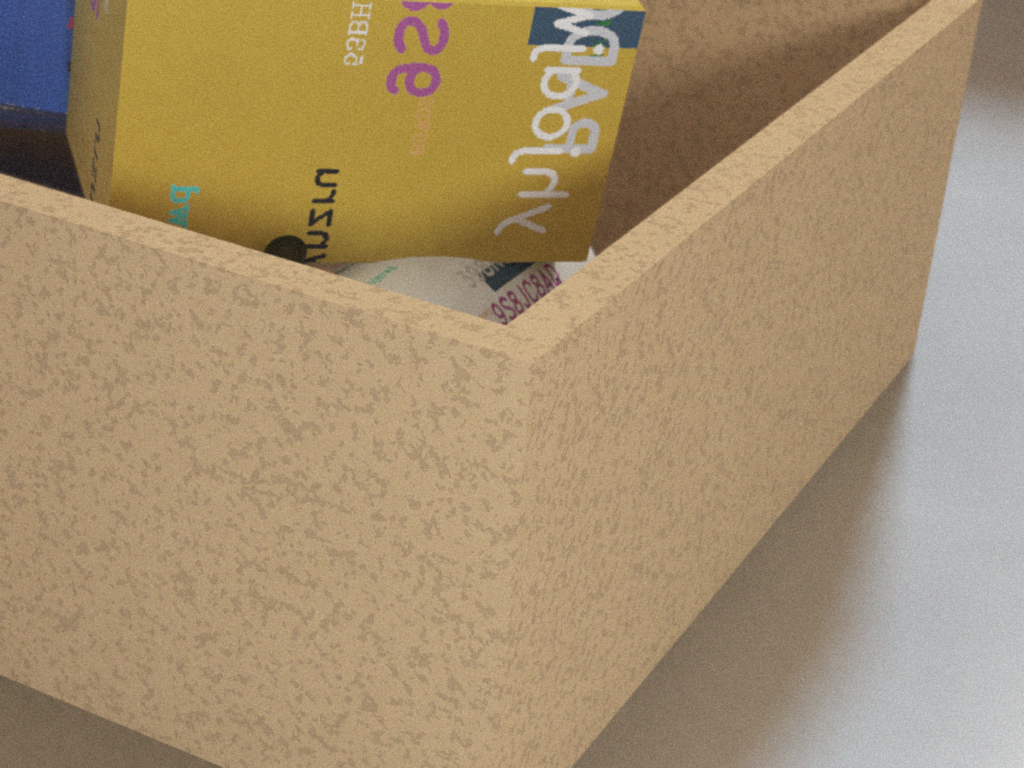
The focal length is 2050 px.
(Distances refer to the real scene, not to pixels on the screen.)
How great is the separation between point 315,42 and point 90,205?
0.092 meters

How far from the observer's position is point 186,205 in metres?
0.506

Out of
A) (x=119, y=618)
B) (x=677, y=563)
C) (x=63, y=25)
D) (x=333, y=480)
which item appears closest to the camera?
(x=333, y=480)

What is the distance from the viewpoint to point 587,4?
50.9 centimetres

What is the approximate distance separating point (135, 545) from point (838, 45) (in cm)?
29.7

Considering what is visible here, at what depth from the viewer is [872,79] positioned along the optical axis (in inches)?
21.11

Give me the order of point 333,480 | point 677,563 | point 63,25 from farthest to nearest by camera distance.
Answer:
point 63,25 > point 677,563 > point 333,480

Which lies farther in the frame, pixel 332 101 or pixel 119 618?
pixel 332 101

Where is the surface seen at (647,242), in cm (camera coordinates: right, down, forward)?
(2.8, -2.9, 42.8)

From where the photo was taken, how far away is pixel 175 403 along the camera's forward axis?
0.418 metres

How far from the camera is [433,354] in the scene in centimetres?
38.3

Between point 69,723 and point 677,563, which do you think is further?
point 677,563

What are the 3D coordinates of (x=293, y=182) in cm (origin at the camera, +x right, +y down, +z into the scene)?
(-5.4, -5.0, 51.2)

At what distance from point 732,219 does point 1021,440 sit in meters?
0.204

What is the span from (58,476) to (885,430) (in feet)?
0.906

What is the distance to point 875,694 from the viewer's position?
498 mm

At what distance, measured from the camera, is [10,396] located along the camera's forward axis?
1.443 ft

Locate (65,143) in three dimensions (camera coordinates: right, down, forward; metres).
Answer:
(-0.166, -0.089, 0.764)

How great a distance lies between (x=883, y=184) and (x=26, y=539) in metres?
0.257

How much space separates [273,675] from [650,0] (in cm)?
30.1

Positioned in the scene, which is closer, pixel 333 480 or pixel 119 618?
pixel 333 480

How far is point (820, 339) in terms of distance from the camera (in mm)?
556

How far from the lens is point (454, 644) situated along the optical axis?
1.339 ft
